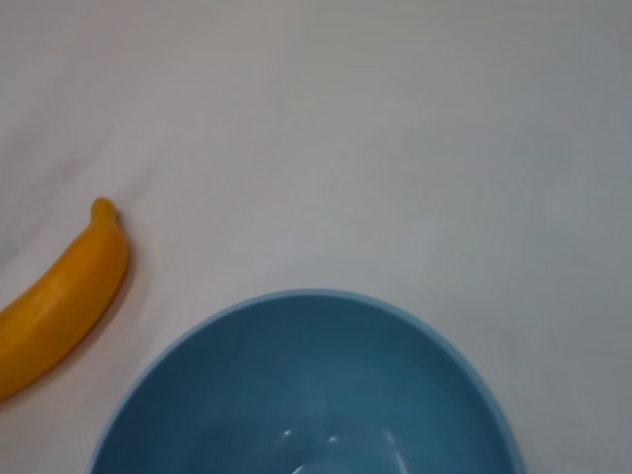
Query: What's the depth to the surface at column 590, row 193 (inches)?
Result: approximately 11.3 inches
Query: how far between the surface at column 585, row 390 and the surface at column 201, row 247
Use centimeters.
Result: approximately 20.4 centimeters
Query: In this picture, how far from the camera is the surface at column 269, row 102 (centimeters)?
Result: approximately 37.8 centimeters
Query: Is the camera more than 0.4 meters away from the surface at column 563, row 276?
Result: no
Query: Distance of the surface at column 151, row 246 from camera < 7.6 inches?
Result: no
